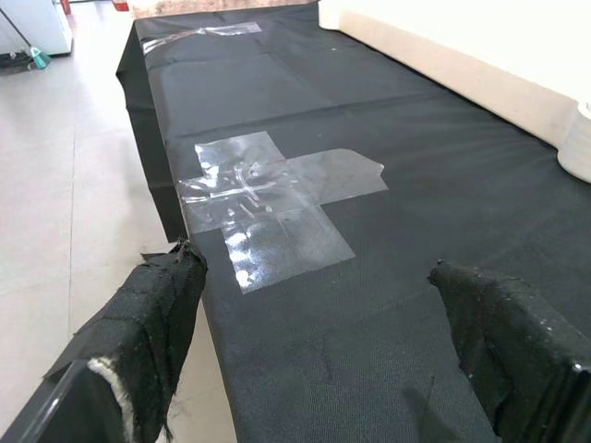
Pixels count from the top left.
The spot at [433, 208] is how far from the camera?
It's 8.8 in away.

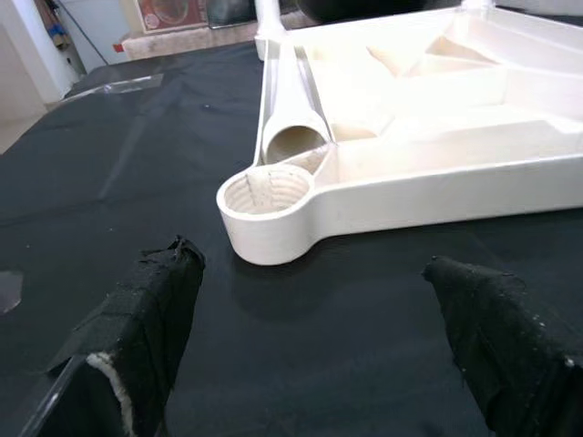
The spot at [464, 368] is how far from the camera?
It's 3.4 in away.

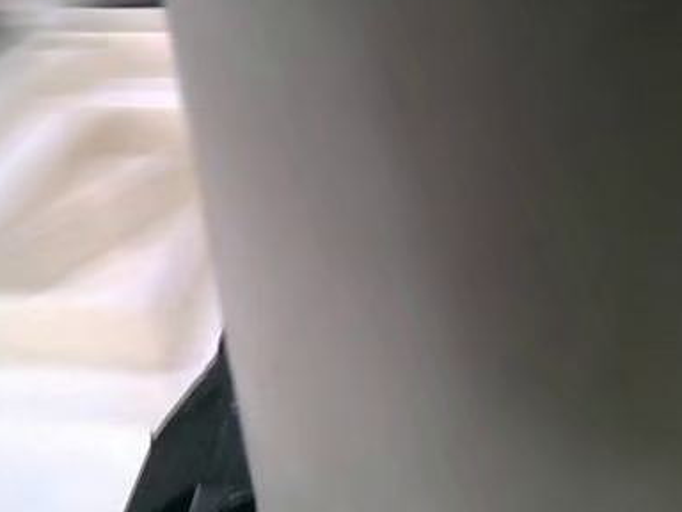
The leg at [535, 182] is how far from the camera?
It's 1.8 in away.

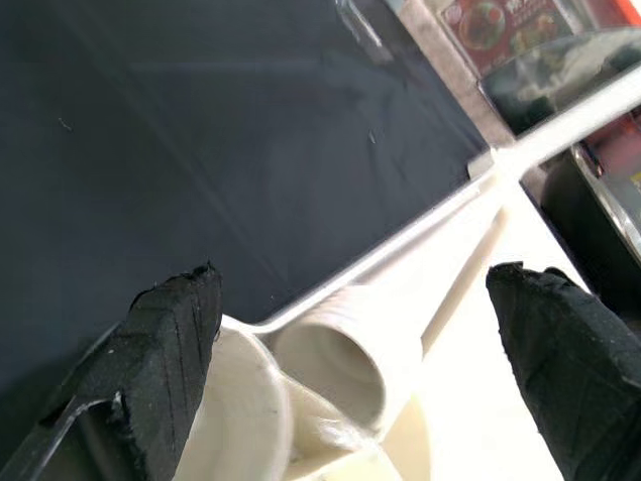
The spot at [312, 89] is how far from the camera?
It's 11.7 in away.

